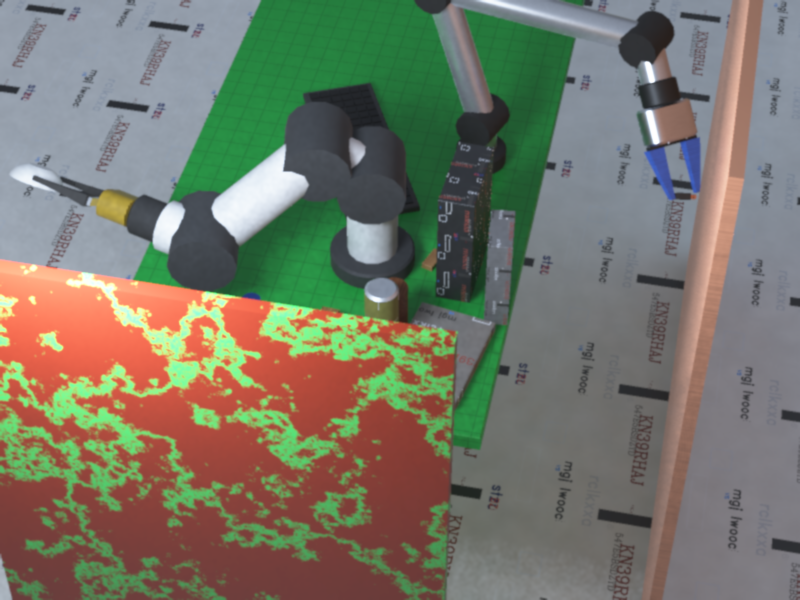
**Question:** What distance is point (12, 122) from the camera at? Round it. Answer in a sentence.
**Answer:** I'd estimate 15 ft.

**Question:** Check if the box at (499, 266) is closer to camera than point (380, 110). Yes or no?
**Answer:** Yes

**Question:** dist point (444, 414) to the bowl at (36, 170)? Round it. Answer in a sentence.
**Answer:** They're about 3 ft apart.

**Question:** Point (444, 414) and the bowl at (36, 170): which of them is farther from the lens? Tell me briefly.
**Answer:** Looks like the bowl at (36, 170).

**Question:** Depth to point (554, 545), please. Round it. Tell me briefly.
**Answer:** Close to 12 ft.

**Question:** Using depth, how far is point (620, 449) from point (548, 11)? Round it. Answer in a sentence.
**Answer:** I get 4 ft.

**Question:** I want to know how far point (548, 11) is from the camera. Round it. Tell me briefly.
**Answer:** About 9 ft from the camera.

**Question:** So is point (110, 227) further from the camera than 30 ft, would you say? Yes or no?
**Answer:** No

